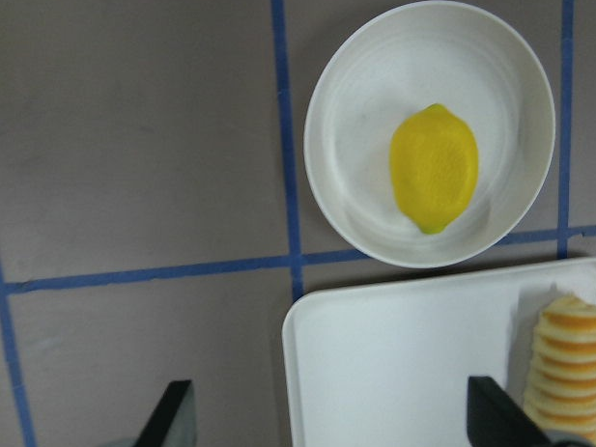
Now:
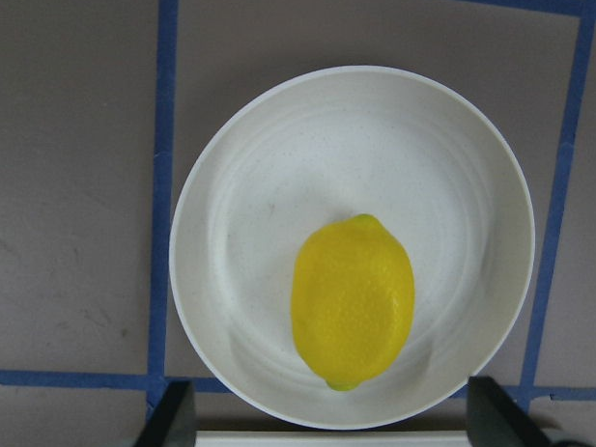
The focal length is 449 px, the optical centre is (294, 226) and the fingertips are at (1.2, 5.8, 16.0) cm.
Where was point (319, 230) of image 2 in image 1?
[403, 121]
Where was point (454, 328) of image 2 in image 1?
[504, 187]
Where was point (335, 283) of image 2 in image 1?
[426, 146]
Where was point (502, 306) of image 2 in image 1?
[536, 165]
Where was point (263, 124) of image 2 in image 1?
[353, 56]
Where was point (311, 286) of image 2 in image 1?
[408, 155]
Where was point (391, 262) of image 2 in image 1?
[460, 129]
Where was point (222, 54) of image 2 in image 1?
[317, 12]
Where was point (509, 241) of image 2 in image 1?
[536, 115]
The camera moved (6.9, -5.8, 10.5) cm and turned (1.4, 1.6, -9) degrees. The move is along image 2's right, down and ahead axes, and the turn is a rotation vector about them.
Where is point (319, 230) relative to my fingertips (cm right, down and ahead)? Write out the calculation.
Same point in image 1: (403, 121)
Lens distortion: small
Corrected for the turn = (403, 121) rotated by (-1.4, -1.6, 9) degrees = (403, 150)
Shift in x = 403 − 319 = 84 px
Pixels from centre = 403 − 294 = 109 px
Depth = (focal length × move right − pixels from centre × move ahead) / shift = (449 × 6.9 − 109 × 10.5) / 84 = (3098.1 − 1144.5) / 84 = 1953.6 / 84 = 23.3 cm
Right of the camera = (x − centre x) × depth / focal length = (319 − 294) × 23.3 / 449 = 1.3 cm
Down from the camera = (y − centre y) × depth / focal length = (230 − 226) × 23.3 / 449 = 0.2 cm
From the fingertips = (right, down, depth) − fingertips = (1.3, 0.2, 23.3) − (1.2, 5.8, 16.0) = (0.1, -5.6, 7.3) cm
Is that point where the fingertips would close? no
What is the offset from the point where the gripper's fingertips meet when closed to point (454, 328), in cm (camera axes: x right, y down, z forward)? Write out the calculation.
Same point in image 1: (504, 187)
Lens distortion: small
Corrected for the turn = (504, 187) rotated by (-1.4, -1.6, 9) degrees = (491, 230)
Shift in y = 230 − 328 = -98 px
Pixels from centre = 230 − 226 = 4 px
Depth = (focal length × move down − pixels from centre × move ahead) / shift = (449 × (-5.8) − 4 × 10.5) / (-98) = (-2604.2 − 42) / (-98) = -2646.2 / (-98) = 27.0 cm
Right of the camera = (x − centre x) × depth / focal length = (454 − 294) × 27.0 / 449 = 9.6 cm
Down from the camera = (y − centre y) × depth / focal length = (328 − 226) × 27.0 / 449 = 6.1 cm
From the fingertips = (right, down, depth) − fingertips = (9.6, 6.1, 27.0) − (1.2, 5.8, 16.0) = (8.4, 0.3, 11.0) cm
Is that point where the fingertips would close? no
